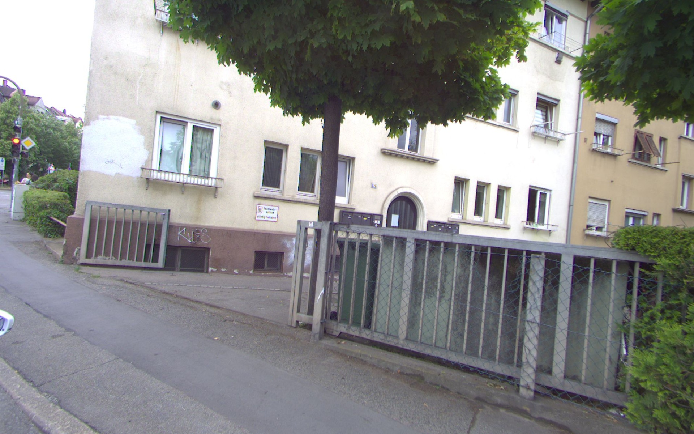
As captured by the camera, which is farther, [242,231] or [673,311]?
[242,231]

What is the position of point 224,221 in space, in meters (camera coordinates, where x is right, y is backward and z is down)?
(-2.64, -7.61, -0.12)

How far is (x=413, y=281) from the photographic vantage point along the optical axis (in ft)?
11.3

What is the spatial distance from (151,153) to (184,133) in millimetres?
746

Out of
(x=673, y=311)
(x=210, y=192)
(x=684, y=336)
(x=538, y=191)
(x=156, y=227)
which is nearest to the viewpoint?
(x=684, y=336)

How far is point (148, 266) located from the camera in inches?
269

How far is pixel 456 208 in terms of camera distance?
35.5 ft

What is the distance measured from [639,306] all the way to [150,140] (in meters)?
7.76

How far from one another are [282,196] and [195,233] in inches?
77.4

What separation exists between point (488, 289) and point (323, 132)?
2.39 metres

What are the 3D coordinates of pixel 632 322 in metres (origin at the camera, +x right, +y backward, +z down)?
(2.44, -3.06, 0.78)

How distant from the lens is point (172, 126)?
24.2ft

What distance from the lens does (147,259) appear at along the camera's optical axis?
7166mm

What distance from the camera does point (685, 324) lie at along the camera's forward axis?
250cm

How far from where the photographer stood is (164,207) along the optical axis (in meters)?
7.14

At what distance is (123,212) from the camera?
6836mm

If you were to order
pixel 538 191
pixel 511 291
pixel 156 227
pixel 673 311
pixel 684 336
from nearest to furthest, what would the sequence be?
1. pixel 684 336
2. pixel 673 311
3. pixel 511 291
4. pixel 156 227
5. pixel 538 191

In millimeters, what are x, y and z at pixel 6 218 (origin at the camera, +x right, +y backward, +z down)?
(-10826, -11293, -241)

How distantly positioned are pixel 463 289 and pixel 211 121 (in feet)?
20.6

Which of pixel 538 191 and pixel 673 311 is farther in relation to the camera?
pixel 538 191

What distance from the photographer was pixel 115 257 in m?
6.71

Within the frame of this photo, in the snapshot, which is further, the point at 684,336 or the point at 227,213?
the point at 227,213

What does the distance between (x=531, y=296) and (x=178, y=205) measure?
661cm
